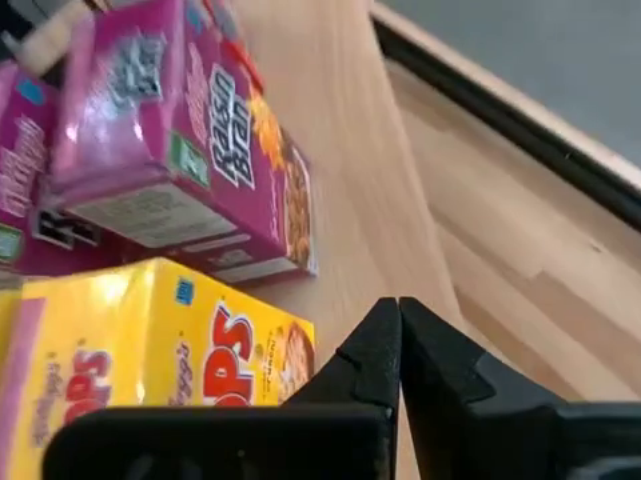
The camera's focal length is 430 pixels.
Input: the depth at the spot at pixel (229, 292) in centimetres? Answer in a sentence.
Output: Along the camera's viewing axis, the spot at pixel (229, 292) is 14.8 centimetres out.
Input: So how far away from us is the spot at pixel (183, 283) in this picture in centimetres? Answer in a sentence.
Output: From where the picture was taken, the spot at pixel (183, 283) is about 12.6 centimetres away.
Input: What is the depth value of the spot at pixel (394, 278) in centimetres? Answer in a sentence.
Output: The distance from the camera to the spot at pixel (394, 278) is 21.6 centimetres.
Input: For this image, determine the depth of the spot at pixel (70, 299). Measure in centimetres. Answer in a sentence.
Output: In this image, the depth of the spot at pixel (70, 299) is roughly 11.9 centimetres.
Input: What's the spatial distance between the spot at pixel (70, 299) and the spot at pixel (383, 283) in centimetres? Answer in a sentence.
Output: The straight-line distance between the spot at pixel (70, 299) and the spot at pixel (383, 283) is 13.9 centimetres.
